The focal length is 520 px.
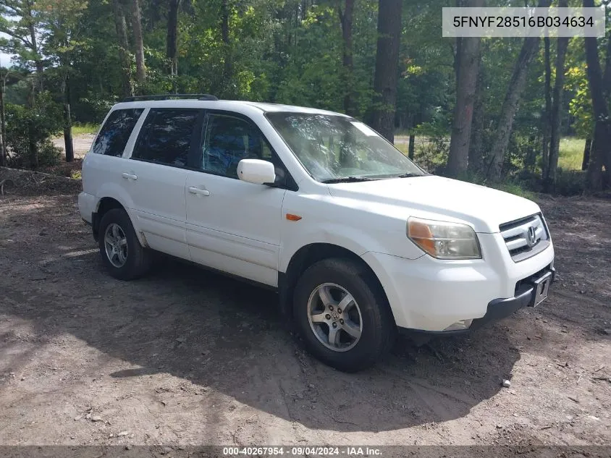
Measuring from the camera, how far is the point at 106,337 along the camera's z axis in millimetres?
4454

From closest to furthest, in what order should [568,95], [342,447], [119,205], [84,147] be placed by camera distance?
[342,447]
[119,205]
[84,147]
[568,95]

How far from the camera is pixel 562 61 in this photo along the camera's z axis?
1580cm

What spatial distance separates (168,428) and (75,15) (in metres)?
14.5

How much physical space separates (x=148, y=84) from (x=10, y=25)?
483 centimetres

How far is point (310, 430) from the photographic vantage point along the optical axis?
124 inches

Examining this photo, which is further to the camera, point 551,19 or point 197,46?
point 551,19

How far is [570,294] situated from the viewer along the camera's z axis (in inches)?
223

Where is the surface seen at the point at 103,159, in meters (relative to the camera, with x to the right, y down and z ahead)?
(-2.32, -0.80, 5.92)

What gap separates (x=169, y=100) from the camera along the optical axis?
5552mm

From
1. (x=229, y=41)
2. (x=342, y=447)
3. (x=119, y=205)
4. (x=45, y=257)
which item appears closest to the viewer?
(x=342, y=447)

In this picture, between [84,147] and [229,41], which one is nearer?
[229,41]

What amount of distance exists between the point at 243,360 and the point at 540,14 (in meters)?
13.7

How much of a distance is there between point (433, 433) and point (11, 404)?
8.94 ft

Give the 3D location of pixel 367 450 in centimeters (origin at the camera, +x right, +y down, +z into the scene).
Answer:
(36, 129, 299)

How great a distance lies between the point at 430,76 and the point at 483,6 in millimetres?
27978

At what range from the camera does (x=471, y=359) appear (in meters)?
4.15

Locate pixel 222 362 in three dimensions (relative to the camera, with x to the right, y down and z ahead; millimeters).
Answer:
(-646, 1039, 4024)

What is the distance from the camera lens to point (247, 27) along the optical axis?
39.5 ft

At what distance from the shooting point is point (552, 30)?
17619 millimetres

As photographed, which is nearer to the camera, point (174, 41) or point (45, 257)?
point (45, 257)

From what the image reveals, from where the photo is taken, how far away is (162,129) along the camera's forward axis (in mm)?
5384

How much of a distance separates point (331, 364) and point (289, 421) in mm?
740
